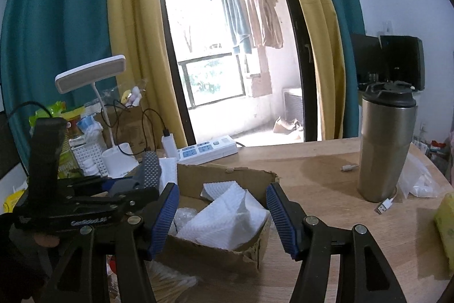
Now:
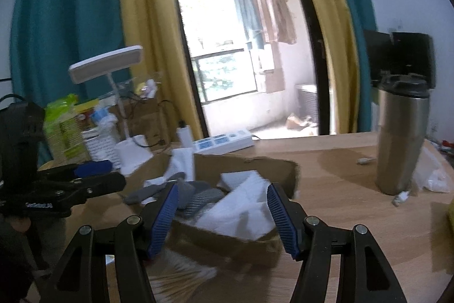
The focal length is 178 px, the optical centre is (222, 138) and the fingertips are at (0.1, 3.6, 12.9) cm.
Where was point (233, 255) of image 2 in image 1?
[213, 264]
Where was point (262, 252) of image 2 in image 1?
[240, 262]
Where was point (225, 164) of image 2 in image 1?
[207, 174]
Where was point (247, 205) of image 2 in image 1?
[227, 216]
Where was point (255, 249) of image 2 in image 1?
[233, 259]
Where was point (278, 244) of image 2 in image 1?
[255, 253]
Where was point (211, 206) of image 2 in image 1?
[192, 216]
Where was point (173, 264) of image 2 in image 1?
[156, 273]
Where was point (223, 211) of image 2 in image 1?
[204, 221]
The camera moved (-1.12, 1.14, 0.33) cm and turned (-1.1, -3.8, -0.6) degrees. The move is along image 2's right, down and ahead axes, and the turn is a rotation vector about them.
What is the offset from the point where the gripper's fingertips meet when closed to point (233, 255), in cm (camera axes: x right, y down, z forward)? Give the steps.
In image 1: (213, 264)
Lens distortion: too large to triangulate
Depth ≈ 16.4 cm
Right of the camera ≈ 1.3 cm
Down from the camera ≈ 12.8 cm
Offset = (right, down, depth) - fingertips = (1.3, 12.8, 16.4) - (0.1, 3.6, 12.9) = (1.2, 9.2, 3.5) cm
Would the fingertips close on that exact spot? no
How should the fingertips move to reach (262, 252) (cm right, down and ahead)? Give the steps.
In image 1: (240, 262)
Lens distortion: too large to triangulate
Depth ≈ 13.4 cm
Right of the camera ≈ 3.6 cm
Down from the camera ≈ 10.3 cm
Offset = (right, down, depth) - fingertips = (3.6, 10.3, 13.4) - (0.1, 3.6, 12.9) = (3.5, 6.7, 0.5) cm
Would the fingertips close on that exact spot? no
